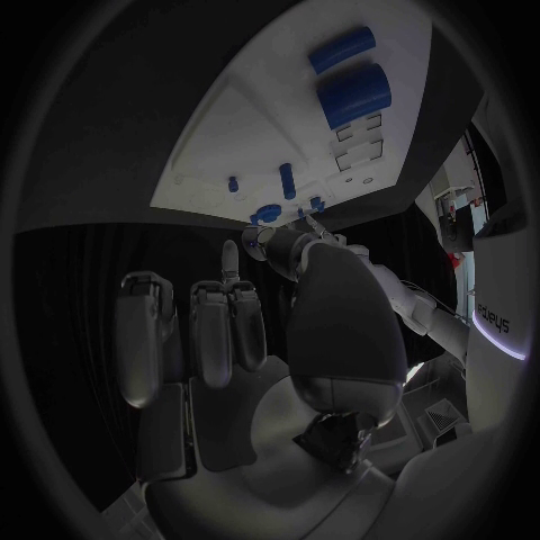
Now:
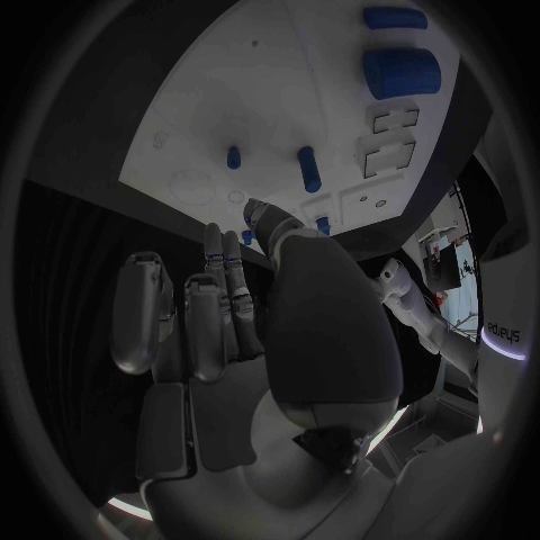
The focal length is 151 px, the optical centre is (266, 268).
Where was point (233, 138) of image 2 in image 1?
[230, 173]
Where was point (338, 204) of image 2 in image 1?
[326, 185]
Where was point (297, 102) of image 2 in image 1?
[269, 143]
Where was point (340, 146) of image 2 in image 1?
[315, 152]
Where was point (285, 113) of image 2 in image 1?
[262, 151]
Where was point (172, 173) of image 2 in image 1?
[191, 194]
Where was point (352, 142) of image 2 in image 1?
[325, 146]
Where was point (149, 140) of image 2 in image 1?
[170, 181]
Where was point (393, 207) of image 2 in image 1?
[382, 181]
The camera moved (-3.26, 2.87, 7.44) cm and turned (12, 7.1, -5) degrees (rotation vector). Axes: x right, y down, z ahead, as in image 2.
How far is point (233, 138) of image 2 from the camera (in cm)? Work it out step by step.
Match in image 1: (230, 173)
Lens distortion: too large to triangulate
Depth by eye ≈ 11.7 cm
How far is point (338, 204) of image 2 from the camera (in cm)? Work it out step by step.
Match in image 1: (326, 185)
Lens distortion: too large to triangulate
Depth by eye ≈ 24.6 cm
